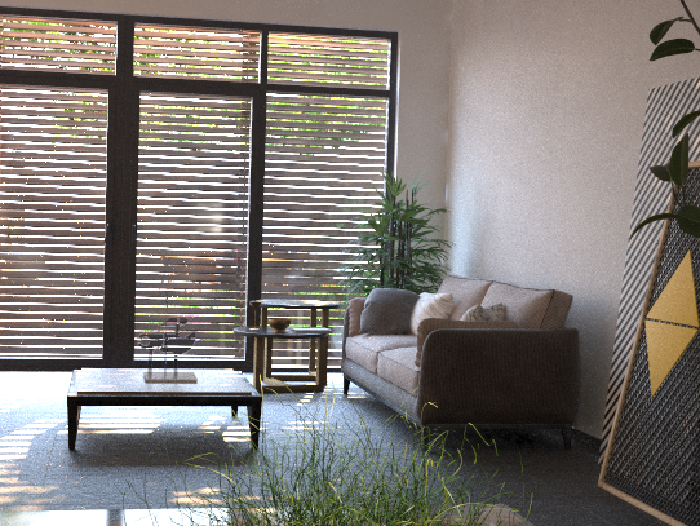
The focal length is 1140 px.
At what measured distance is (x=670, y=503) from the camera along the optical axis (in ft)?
16.3

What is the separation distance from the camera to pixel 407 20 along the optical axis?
9.68 metres

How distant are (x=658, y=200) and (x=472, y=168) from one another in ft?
10.9

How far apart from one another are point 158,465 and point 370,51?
5.08 meters

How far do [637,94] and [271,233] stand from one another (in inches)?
162

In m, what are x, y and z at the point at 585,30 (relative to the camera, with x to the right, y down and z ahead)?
(1.43, -1.41, 7.01)

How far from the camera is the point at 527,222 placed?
787 cm

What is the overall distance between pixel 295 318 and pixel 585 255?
11.3 feet

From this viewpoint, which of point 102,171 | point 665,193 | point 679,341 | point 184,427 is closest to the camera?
point 679,341

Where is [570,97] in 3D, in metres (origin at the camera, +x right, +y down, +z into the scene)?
(1.38, -1.03, 7.21)

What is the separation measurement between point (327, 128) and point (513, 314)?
350cm

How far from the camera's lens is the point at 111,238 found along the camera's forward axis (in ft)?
30.6

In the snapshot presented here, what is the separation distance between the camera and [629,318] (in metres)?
6.02

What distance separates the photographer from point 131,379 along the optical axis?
6660 millimetres

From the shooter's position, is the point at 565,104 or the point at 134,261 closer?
the point at 565,104

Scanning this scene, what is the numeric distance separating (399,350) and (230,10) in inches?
142

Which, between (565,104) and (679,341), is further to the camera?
(565,104)

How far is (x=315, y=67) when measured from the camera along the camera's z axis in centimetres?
971

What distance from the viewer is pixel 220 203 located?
31.4ft

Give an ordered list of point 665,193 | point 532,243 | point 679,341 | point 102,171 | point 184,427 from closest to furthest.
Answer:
point 679,341 < point 665,193 < point 184,427 < point 532,243 < point 102,171

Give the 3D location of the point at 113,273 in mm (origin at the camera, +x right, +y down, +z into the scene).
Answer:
(-1945, 85, 9346)

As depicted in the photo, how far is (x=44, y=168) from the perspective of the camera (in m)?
9.27

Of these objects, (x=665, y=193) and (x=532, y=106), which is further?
(x=532, y=106)
